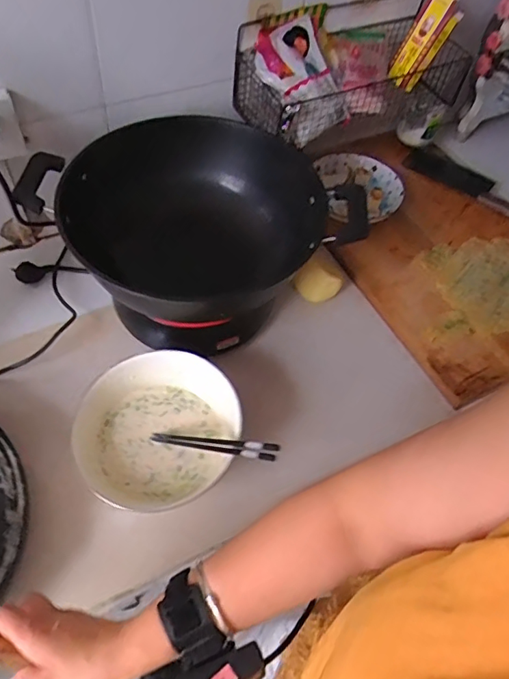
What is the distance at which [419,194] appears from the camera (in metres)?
0.970

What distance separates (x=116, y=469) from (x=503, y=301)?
655 mm

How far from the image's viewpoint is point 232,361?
738 millimetres

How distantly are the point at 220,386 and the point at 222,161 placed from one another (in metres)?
0.342

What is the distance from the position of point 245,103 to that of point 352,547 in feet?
2.268

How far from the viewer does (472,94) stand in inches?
38.62

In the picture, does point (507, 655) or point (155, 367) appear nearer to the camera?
point (507, 655)

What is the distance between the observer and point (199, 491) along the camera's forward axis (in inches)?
24.26

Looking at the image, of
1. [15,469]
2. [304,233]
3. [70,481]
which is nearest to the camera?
[15,469]

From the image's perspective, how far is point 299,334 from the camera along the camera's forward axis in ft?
2.772

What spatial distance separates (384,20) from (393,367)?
0.567 metres

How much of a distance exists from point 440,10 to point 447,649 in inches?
34.31

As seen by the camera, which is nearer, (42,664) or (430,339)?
(42,664)

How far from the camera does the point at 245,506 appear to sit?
67.8 centimetres

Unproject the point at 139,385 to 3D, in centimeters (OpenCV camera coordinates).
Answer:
(-15.4, 6.1, 66.9)

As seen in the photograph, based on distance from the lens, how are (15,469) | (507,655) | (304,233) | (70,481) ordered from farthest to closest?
(304,233) → (70,481) → (15,469) → (507,655)

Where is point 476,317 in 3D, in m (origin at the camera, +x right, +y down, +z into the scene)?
(0.349, -0.034, 0.820)

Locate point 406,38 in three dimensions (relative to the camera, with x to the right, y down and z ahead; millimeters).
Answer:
(258, -511, 880)

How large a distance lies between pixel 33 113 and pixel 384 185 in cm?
62.5

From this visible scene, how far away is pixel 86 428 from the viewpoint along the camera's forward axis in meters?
0.638

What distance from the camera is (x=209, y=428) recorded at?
2.173 feet

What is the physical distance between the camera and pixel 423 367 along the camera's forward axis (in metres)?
0.779
